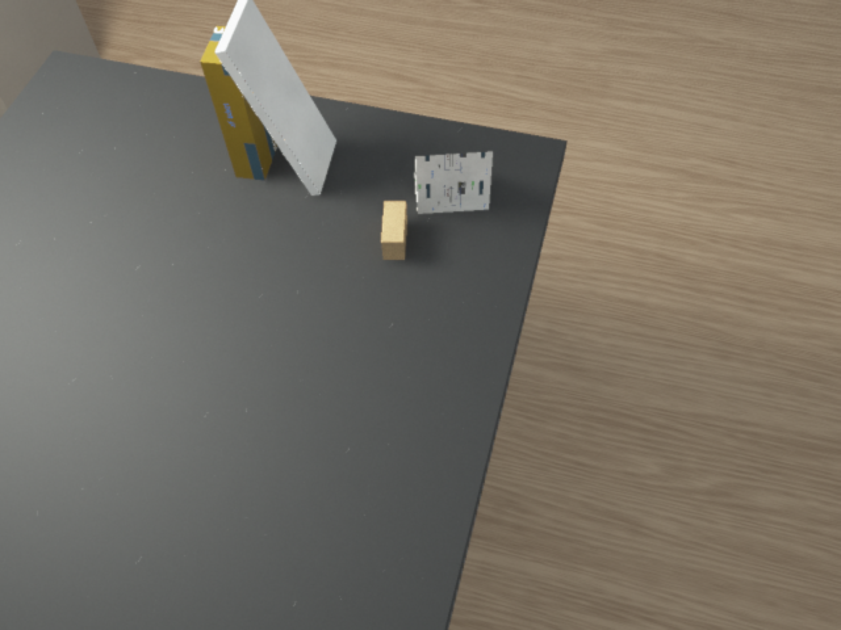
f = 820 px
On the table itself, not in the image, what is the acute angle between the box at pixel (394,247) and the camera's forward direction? approximately 4 degrees
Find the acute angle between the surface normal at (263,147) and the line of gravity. approximately 89 degrees
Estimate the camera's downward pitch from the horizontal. approximately 57 degrees
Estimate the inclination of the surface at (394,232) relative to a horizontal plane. approximately 0 degrees
